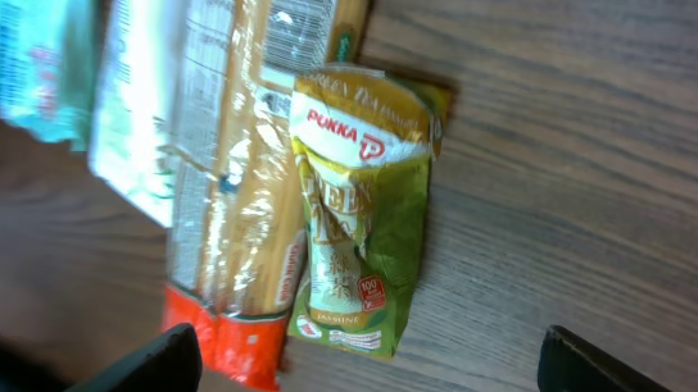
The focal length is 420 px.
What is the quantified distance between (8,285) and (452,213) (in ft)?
1.32

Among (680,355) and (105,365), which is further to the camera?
(105,365)

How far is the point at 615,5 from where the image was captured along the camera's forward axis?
0.508 feet

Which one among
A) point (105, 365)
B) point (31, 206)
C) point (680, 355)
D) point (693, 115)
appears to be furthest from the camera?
point (105, 365)

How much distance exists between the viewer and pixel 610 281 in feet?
0.61

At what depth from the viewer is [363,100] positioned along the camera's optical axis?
14.6 centimetres

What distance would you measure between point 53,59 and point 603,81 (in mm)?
279

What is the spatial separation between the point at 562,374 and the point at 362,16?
157mm

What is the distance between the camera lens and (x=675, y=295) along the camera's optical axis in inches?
6.97

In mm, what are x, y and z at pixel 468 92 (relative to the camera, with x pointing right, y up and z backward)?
(54, 47, -185)

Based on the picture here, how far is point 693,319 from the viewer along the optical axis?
0.18m

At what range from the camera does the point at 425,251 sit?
0.22 metres

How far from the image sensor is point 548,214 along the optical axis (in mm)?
188

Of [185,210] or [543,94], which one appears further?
[185,210]

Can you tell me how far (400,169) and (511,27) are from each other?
76 millimetres

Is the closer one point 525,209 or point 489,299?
point 525,209

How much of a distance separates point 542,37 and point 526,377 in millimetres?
170

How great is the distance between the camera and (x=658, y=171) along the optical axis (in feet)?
0.54

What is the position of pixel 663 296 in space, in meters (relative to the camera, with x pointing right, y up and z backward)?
(0.141, -0.045, -0.179)

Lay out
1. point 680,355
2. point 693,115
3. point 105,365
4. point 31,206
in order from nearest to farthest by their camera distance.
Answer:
point 693,115, point 680,355, point 31,206, point 105,365

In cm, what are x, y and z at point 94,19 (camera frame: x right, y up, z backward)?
(-14.4, 10.0, -24.0)

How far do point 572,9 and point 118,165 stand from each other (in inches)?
9.78

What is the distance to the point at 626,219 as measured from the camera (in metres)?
0.18
